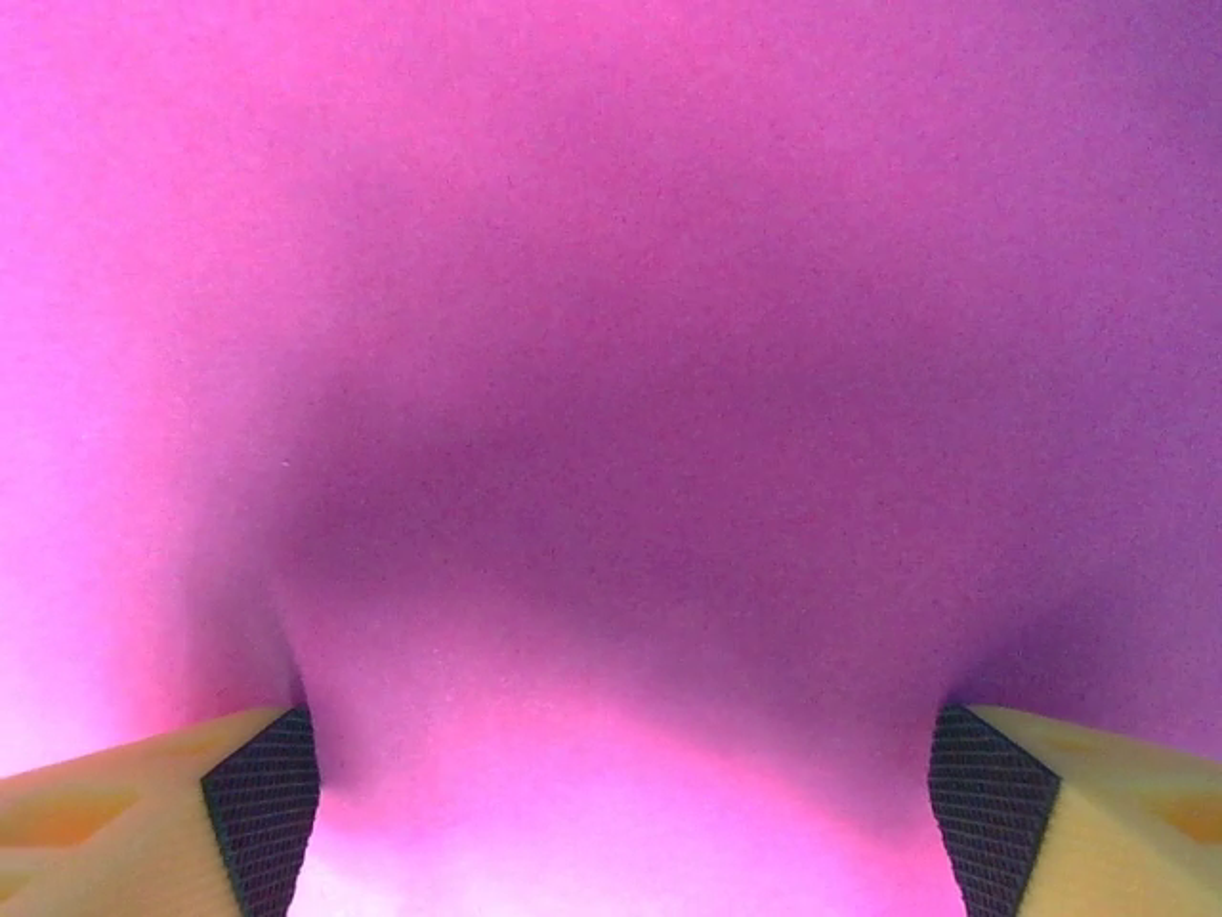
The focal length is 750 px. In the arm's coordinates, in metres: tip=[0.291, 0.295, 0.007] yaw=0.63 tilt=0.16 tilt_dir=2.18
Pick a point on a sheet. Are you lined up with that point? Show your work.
Sheet: pixel (611, 383)
Spot straight below the gripper: (624, 743)
Gap right in the image ~ -0.001 m
Gap up in the image ~ 0.046 m
Image right, in the arm's axes = (cos(yaw), sin(yaw)) = (cos(0.63), sin(0.63)) = (0.808, 0.589)
Image up, in the arm's axes = (-sin(yaw), cos(yaw)) = (-0.589, 0.808)
Move = gap right * image right + gap up * image up = -0.001 * (0.808, 0.589) + 0.046 * (-0.589, 0.808) = (-0.028, 0.037) m
Goal = tip + move = (0.291, 0.295) + (-0.028, 0.037) = (0.263, 0.332) m
Distance to move = sqrt((-0.028)**2 + 0.037**2) = 0.046 m
Lined up (within 0.02 m)? 0.046 >= 0.02, so no
